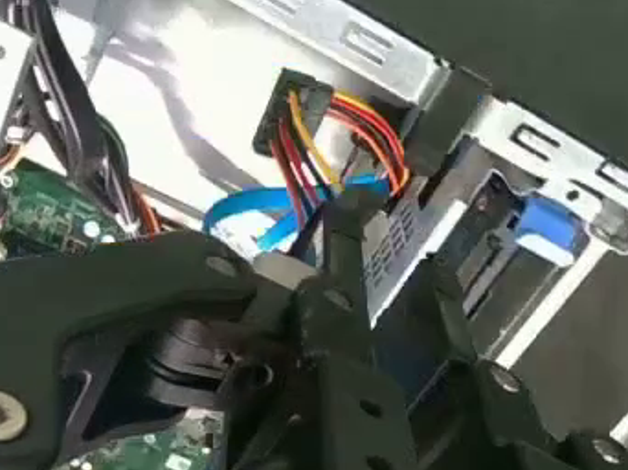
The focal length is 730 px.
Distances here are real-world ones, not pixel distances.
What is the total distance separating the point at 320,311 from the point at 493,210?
106 mm

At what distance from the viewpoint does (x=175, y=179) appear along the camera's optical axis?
370 mm

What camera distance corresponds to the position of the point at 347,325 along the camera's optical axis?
4.58 inches

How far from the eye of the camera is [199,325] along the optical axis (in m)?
0.110

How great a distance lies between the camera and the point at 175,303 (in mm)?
102

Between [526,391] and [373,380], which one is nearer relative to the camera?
[373,380]

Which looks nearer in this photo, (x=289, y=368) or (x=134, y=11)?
(x=289, y=368)

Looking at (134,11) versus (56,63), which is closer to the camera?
(56,63)

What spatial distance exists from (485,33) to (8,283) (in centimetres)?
12.6

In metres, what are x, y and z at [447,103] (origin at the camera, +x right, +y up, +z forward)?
(0.033, 0.032, 0.184)

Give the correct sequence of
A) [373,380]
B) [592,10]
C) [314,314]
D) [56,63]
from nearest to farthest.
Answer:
[373,380], [314,314], [592,10], [56,63]

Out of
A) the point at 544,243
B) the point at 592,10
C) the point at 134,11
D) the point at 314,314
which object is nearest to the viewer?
the point at 314,314

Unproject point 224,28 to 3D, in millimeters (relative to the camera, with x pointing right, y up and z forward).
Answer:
(-40, 93, 341)

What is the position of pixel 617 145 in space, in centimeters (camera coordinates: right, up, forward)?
(7.5, 2.2, 18.2)

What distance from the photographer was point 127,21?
0.340m

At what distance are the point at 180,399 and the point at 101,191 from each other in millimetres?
194

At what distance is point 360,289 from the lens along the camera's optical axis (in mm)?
131

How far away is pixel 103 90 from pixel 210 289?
270 millimetres

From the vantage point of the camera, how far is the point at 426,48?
0.175 meters

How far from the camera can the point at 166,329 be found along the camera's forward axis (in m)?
0.107

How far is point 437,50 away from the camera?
174 mm

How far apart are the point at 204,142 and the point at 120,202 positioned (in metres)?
0.081
